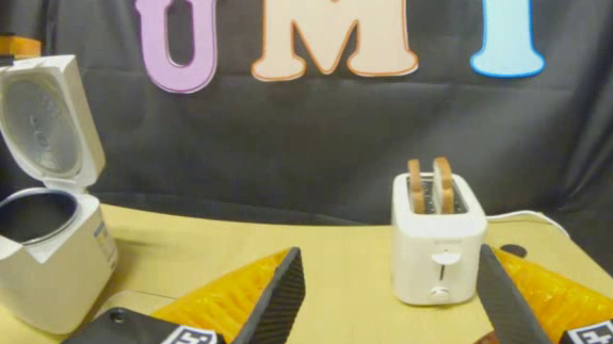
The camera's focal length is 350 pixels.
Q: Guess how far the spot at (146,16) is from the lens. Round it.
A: I'd estimate 0.71 m.
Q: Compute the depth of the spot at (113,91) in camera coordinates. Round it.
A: The spot at (113,91) sits about 0.80 m away.
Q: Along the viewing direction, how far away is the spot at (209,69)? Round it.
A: Looks like 0.74 m.
